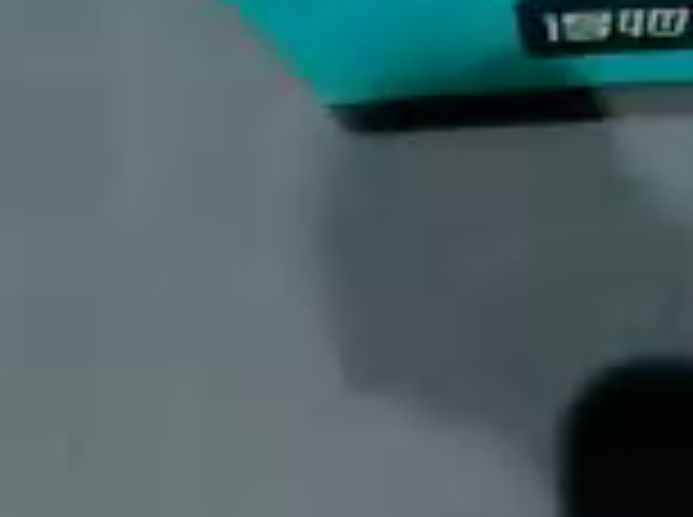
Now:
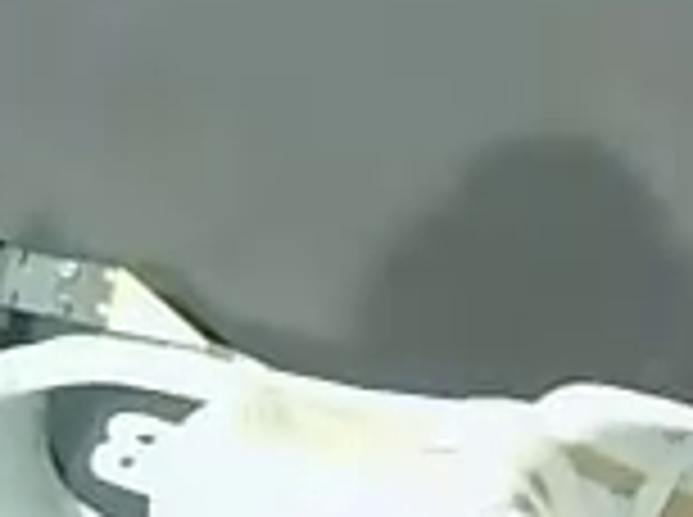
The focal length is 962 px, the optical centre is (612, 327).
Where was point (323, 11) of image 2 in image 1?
out of view
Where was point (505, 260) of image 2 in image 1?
out of view
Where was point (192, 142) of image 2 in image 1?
out of view
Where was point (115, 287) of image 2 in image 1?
out of view
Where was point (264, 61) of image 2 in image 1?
out of view
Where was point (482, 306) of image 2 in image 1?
out of view
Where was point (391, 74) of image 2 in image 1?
out of view
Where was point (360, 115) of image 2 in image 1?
out of view
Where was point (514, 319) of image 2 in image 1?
out of view
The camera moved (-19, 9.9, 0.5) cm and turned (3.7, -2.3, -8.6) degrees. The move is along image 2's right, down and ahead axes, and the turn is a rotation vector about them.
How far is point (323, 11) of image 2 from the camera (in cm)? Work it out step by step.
In image 1: out of view, so can't triangulate
Depth by eye ≈ 33.8 cm
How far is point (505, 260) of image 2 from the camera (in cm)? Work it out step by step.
In image 1: out of view, so can't triangulate
Depth by eye ≈ 32.8 cm
